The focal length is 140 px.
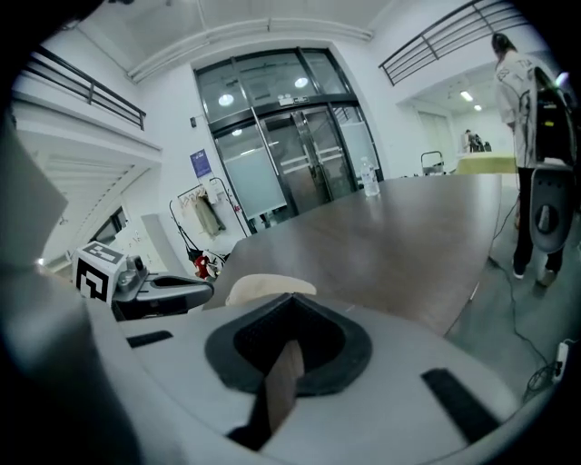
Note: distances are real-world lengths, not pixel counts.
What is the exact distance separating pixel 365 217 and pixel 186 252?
308.6 cm

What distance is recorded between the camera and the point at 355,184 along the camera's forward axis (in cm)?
291.5

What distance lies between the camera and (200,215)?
1816mm

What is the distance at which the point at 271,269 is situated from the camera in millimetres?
333

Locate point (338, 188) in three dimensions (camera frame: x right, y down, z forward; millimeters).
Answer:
(1044, -898, 2954)

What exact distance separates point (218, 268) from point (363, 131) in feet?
14.18

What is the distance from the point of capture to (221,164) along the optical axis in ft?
7.70

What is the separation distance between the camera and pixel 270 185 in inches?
105.58

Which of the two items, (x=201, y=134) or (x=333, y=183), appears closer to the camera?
(x=201, y=134)

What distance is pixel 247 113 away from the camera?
2.16 m

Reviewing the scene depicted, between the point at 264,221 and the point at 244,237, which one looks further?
the point at 264,221

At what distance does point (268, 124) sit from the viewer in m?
2.38

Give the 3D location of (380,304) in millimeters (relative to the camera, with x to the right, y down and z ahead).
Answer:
(111, 97, 141)

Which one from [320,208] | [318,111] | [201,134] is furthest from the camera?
[318,111]

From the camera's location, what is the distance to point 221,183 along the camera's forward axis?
213.1 cm

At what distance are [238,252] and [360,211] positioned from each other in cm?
53.0

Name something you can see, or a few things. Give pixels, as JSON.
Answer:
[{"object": "case", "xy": [265, 288]}]

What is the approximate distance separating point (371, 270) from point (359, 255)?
0.05 meters
